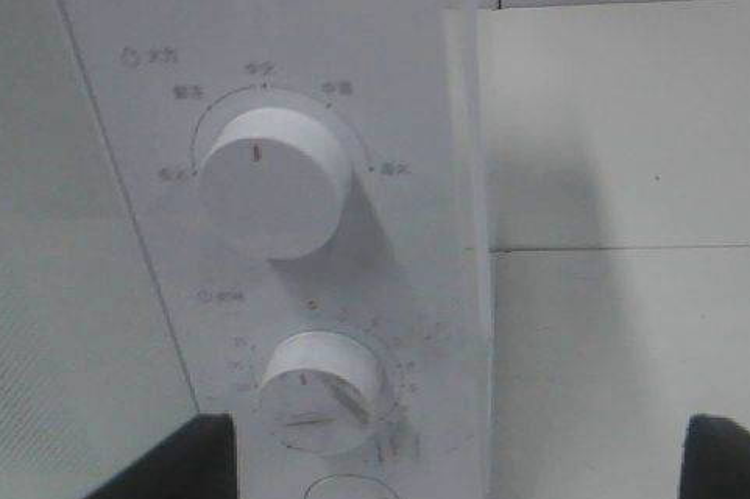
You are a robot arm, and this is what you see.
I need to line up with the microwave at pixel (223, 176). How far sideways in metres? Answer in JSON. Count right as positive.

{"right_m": -0.058}

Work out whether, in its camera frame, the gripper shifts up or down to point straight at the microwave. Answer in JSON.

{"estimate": "up"}

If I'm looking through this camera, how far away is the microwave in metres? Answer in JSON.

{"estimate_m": 0.194}

